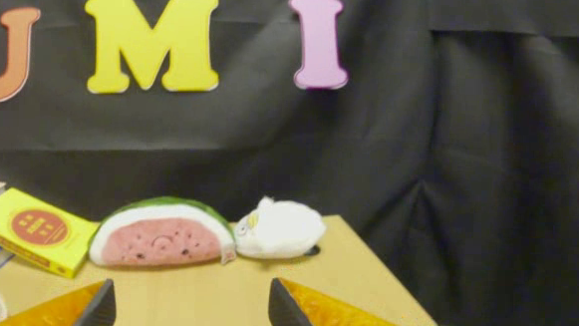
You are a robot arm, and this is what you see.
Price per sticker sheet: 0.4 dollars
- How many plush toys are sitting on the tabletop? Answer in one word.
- Two
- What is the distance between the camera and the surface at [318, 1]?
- 84.4 cm.
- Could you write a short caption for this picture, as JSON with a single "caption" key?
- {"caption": "Soft toys and a yellow item on a tan table, with colourful letters on a black curtain behind"}
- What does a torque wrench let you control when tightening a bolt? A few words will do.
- How much turning force is applied
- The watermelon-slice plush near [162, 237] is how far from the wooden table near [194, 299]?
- 15.2 cm.
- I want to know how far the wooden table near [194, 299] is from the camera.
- 51.3 cm.
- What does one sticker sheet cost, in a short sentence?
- One sticker sheet costs 0.4 dollars.
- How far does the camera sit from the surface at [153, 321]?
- 43.7 cm.
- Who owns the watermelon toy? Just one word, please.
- Unknown
